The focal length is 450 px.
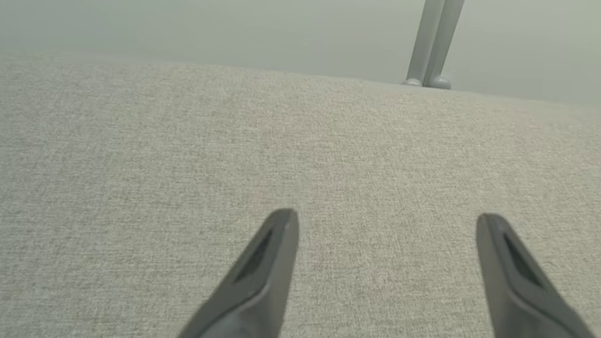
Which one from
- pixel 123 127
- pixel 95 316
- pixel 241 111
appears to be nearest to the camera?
pixel 95 316

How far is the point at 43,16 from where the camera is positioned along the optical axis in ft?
2.115

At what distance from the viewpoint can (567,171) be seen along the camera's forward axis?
0.975 ft

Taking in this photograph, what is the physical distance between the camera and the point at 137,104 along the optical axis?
0.307 m

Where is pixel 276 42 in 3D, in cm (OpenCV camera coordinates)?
(-3.2, -18.6, 67.8)

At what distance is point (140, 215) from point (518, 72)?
2.326 ft

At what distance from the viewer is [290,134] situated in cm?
29.5

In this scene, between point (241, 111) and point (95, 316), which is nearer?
point (95, 316)

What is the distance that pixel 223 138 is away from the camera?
0.929 feet

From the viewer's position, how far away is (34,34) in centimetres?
65.7

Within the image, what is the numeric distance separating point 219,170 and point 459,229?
5.43 inches

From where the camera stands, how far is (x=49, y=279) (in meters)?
0.192

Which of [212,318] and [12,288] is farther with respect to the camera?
[12,288]

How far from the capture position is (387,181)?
0.867 ft

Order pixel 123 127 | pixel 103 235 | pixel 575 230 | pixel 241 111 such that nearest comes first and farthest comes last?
pixel 103 235 → pixel 575 230 → pixel 123 127 → pixel 241 111

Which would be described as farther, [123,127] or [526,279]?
[123,127]

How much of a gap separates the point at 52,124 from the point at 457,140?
260mm

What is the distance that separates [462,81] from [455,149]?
1.602 ft

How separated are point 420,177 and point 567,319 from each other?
207 mm

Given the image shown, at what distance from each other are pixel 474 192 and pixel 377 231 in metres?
0.078

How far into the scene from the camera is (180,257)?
0.206m

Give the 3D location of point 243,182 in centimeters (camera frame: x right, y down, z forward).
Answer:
(-3.0, 0.7, 25.1)

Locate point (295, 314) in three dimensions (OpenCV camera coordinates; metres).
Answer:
(-0.002, 0.062, 0.186)
